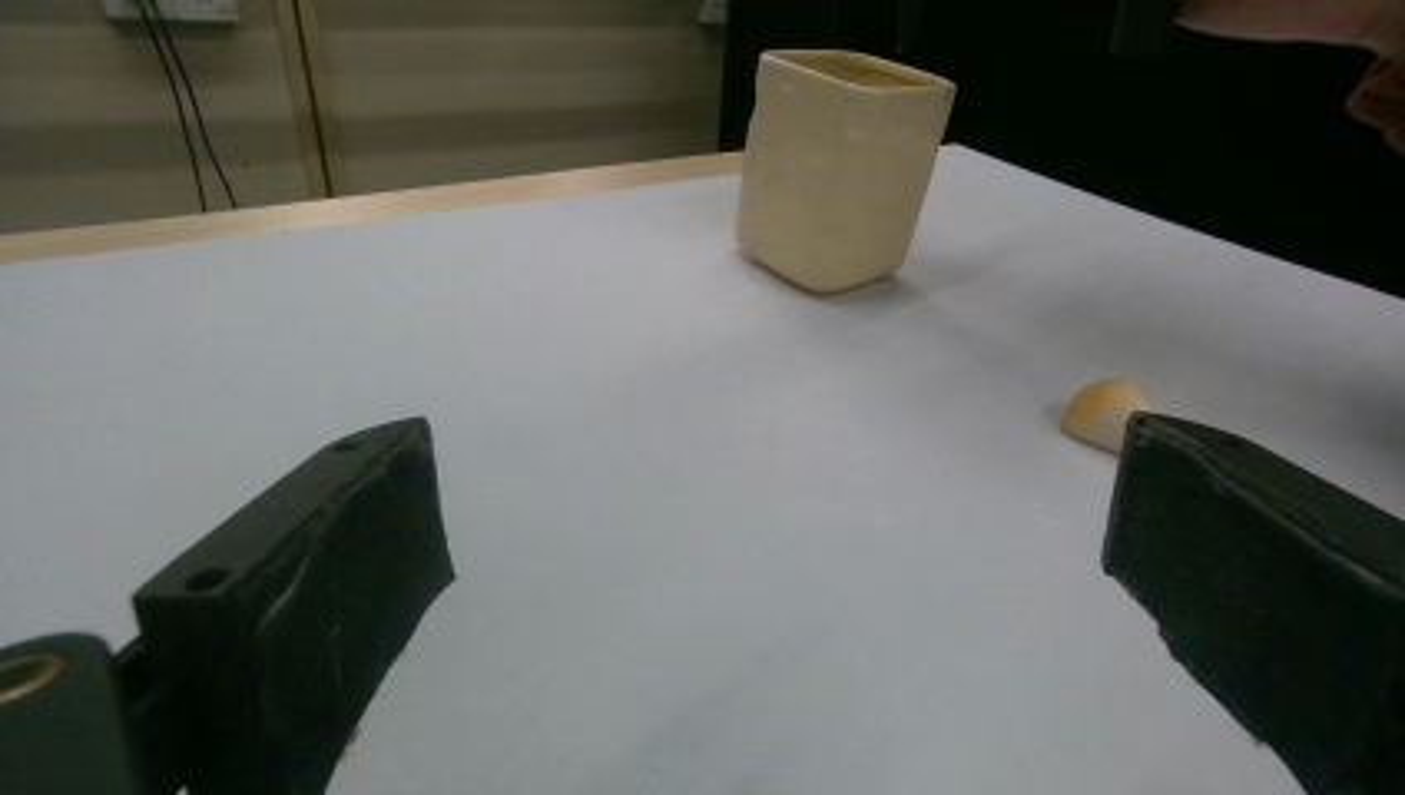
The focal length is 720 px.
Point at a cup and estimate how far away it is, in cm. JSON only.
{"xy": [843, 163], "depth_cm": 34.4}
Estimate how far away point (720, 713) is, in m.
0.18
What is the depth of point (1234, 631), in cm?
7.4
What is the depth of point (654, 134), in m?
1.80
